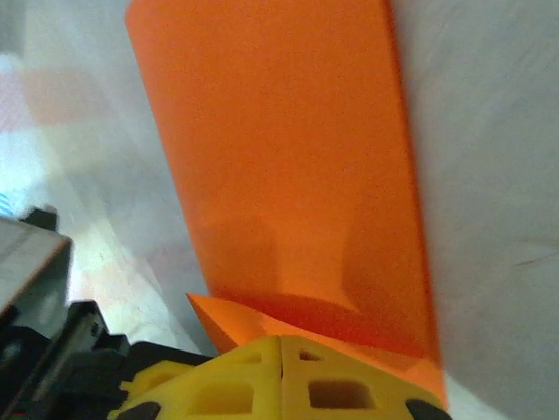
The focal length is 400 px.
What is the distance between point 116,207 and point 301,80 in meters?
0.159

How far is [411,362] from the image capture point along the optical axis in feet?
0.308

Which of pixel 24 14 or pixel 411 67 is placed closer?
pixel 411 67

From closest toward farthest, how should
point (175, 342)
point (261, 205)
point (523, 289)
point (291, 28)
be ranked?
1. point (523, 289)
2. point (291, 28)
3. point (261, 205)
4. point (175, 342)

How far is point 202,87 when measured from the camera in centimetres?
12.1

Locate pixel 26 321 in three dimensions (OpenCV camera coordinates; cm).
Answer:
(-6.9, 3.0, 10.6)

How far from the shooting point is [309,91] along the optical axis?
0.093m

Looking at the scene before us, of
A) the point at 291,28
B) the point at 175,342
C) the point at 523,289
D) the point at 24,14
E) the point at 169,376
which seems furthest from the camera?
the point at 24,14

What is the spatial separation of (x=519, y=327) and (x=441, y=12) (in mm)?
59

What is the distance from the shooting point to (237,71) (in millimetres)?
108

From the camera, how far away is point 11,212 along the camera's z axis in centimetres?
54.6

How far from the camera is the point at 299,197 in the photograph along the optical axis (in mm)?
106

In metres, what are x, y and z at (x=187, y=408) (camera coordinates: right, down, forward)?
(-0.015, 0.032, 0.064)

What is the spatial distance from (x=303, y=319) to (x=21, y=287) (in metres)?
0.075

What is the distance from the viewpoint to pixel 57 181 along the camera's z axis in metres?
0.297

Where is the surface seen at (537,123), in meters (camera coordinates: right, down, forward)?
(0.041, -0.014, 0.062)

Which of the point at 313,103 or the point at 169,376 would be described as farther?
the point at 169,376

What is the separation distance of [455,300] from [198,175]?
92 mm

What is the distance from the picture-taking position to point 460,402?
8.8cm

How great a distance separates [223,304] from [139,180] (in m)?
0.076

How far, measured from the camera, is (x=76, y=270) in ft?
1.113

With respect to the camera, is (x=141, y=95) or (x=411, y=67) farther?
(x=141, y=95)

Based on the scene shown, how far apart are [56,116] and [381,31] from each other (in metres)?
0.239
